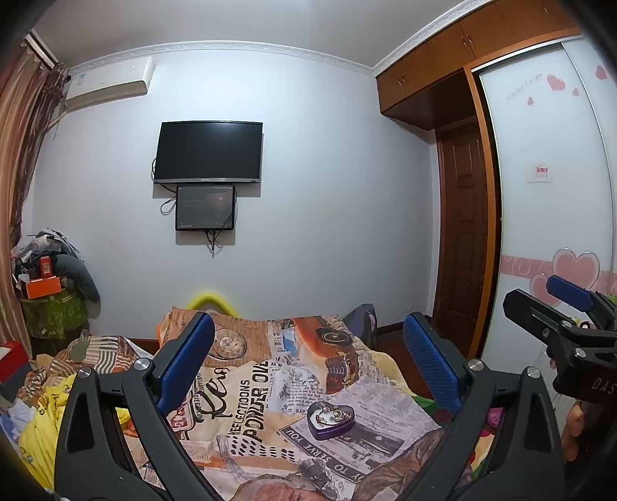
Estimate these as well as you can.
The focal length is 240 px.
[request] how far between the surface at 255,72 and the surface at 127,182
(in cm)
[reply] 128.3 cm
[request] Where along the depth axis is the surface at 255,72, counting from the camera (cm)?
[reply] 147.0 cm
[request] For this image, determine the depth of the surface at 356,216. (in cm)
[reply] 184.8 cm
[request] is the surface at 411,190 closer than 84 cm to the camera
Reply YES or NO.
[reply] NO
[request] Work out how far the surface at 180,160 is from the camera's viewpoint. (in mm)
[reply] 1304 mm
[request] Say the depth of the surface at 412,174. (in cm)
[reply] 202.8 cm
